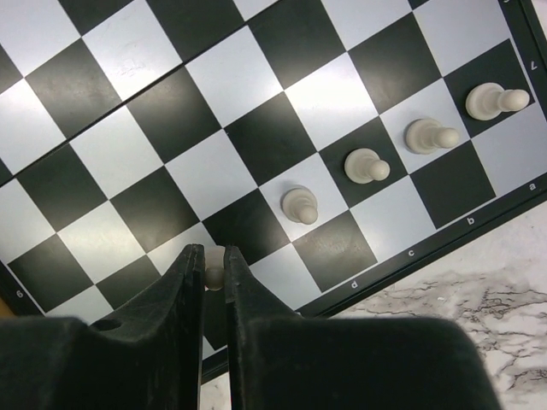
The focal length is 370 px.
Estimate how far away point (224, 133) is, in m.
0.167
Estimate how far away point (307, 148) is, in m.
0.169
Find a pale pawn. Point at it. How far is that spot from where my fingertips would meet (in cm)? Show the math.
Where the fingertips would meet: at (214, 254), depth ≈ 14.9 cm
Pale pawn: at (428, 137), depth ≈ 15.6 cm
Ahead = object depth - fingertip depth = 15.6 - 14.9 = 0.7 cm
Right of the fingertips ≈ 9.0 cm
Down from the fingertips ≈ -4.9 cm
Total distance = √(ahead² + right² + down²) = √(0.7² + 9.0² + (-4.9)²) = 10.3 cm
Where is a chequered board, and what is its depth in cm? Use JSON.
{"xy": [115, 124], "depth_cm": 16.6}
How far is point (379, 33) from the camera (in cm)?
15.8
